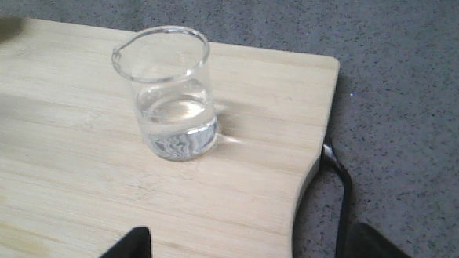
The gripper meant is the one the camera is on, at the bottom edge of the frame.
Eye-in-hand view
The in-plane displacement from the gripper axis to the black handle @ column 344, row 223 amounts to 4.6 centimetres to the right and 3.4 centimetres down.
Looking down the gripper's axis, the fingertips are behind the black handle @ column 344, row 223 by 7.2 centimetres.
